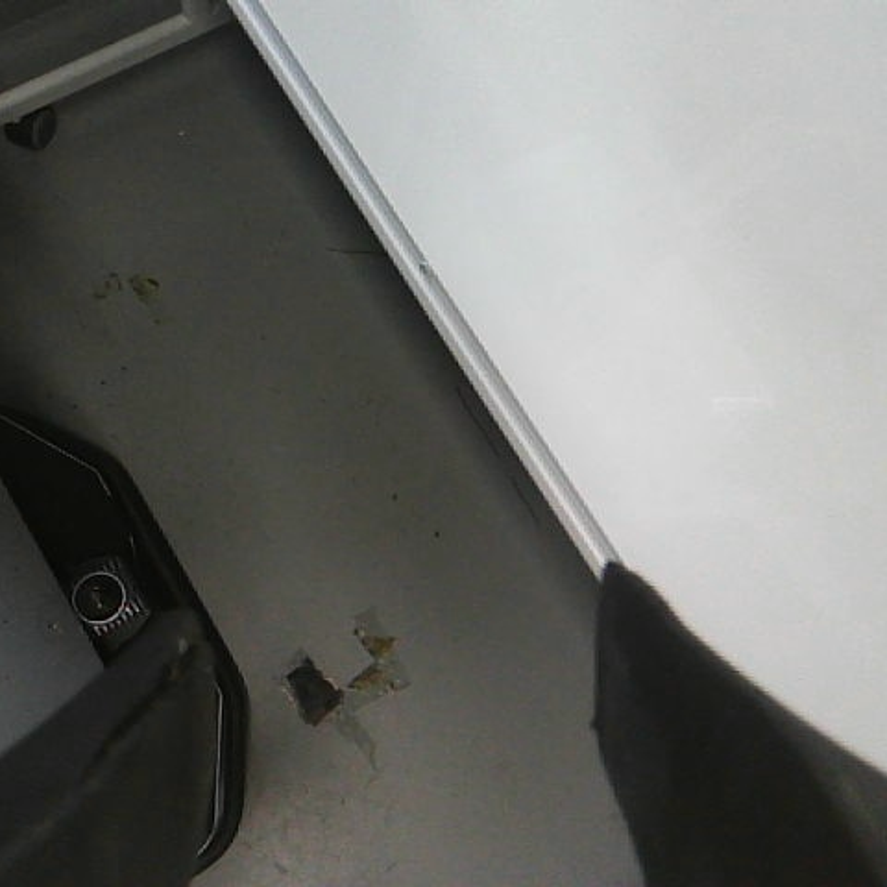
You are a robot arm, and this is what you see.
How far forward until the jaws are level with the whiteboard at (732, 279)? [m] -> About 0.227m.
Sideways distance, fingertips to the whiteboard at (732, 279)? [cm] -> 12.1cm right.
